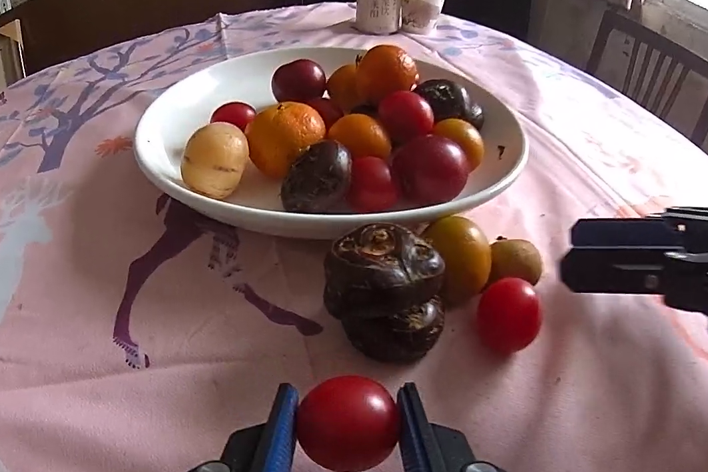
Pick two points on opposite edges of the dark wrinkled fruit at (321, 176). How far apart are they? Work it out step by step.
True size ≈ 3.1 cm
Edge pixels: (286, 175), (350, 178)
Size in pixels = √((350 - 286)² + (178 - 175)²) = 64 px
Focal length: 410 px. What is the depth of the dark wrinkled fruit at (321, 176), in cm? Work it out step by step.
Depth = focal length · true size / size in pixels = 410 · 3.1 / 64 = 19.9 cm
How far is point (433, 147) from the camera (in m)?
0.195
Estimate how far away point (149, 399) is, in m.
0.146
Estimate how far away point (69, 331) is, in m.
0.165
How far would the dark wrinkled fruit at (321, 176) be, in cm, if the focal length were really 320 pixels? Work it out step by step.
Depth = focal length · true size / size in pixels = 320 · 3.1 / 64 = 15.5 cm
